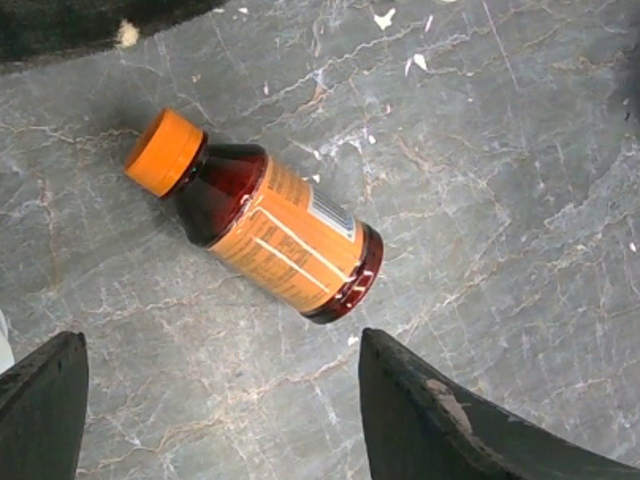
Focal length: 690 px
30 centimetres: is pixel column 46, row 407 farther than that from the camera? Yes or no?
No.
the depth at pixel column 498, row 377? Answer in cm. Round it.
About 35 centimetres.
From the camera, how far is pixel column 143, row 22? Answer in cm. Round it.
About 25 centimetres.
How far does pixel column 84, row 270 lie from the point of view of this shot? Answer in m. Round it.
About 0.26 metres.
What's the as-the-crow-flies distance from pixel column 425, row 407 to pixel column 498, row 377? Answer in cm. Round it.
About 26 centimetres.
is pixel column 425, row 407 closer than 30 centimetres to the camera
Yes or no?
Yes.
